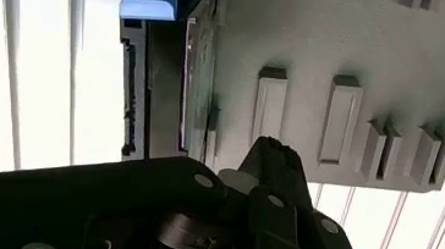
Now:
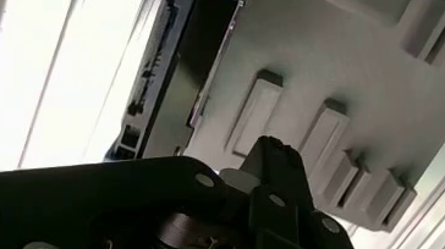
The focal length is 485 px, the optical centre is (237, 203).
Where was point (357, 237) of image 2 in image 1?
[410, 202]
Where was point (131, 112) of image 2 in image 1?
[125, 153]
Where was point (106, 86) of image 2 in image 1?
hidden
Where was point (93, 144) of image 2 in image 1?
hidden
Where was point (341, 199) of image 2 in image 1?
[379, 170]
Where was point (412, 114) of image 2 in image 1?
[427, 64]
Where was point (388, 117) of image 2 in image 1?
[403, 75]
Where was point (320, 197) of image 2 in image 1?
[358, 173]
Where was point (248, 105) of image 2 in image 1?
[259, 106]
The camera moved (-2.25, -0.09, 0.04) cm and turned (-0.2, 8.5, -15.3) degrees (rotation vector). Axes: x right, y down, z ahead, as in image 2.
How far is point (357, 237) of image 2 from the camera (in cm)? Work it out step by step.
Match in image 1: (410, 202)
Lens distortion: small
Without the rotation = (410, 202) rotated by (0.2, -8.5, 15.3) degrees = (328, 235)
Shift in x = 328 - 357 = -29 px
Pixels from centre = 328 - 237 = 91 px
Depth = (focal length · move right - pixels from centre · move ahead) / shift = (485 · (-2.25) - 91 · 0.04) / (-29) = (-1091.25 - 3.64) / (-29) = -1094.89 / (-29) = 37.8 cm
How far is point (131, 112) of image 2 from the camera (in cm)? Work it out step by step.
Match in image 1: (125, 153)
Lens distortion: small
Without the rotation = (125, 153) rotated by (0.2, -8.5, 15.3) degrees = (65, 110)
Shift in x = 65 - 131 = -66 px
Pixels from centre = 65 - 237 = -172 px
Depth = (focal length · move right - pixels from centre · move ahead) / shift = (485 · (-2.25) - (-172) · 0.04) / (-66) = (-1091.25 - (-6.88)) / (-66) = -1084.37 / (-66) = 16.4 cm
